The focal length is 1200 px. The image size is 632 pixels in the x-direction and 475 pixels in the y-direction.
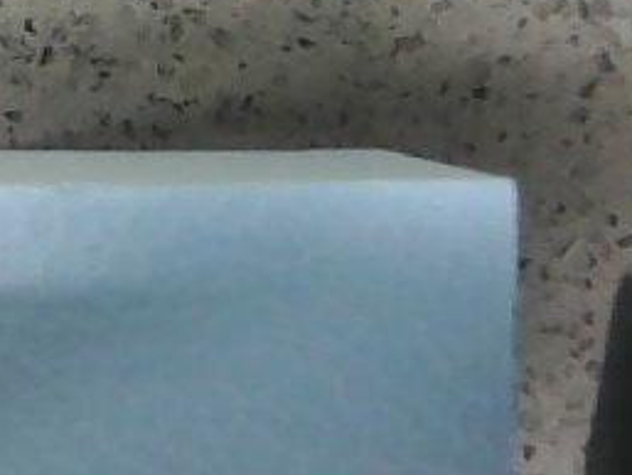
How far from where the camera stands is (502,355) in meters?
0.128

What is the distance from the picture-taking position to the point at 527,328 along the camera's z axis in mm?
194

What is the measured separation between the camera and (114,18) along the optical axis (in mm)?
178

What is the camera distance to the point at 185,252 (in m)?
0.122

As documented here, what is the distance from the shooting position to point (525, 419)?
7.70 inches

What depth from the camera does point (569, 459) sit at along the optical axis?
19.7 cm

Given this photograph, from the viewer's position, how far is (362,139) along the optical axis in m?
0.186

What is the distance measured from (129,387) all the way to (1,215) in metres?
0.021

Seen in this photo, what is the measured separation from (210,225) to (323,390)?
0.067 ft

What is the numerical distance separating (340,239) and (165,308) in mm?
19

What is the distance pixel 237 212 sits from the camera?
12.2 centimetres

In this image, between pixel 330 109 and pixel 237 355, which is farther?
pixel 330 109

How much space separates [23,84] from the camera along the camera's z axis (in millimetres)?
176

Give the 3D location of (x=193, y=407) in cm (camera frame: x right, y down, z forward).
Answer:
(-1.2, 1.7, 12.3)

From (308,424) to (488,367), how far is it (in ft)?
0.063

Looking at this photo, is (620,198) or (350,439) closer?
(350,439)

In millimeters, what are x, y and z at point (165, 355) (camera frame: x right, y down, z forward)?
(-15, 12, 122)

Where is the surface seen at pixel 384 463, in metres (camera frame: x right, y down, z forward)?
(0.007, 0.023, 0.127)

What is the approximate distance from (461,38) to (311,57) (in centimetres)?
2.4

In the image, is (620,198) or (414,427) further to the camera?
(620,198)
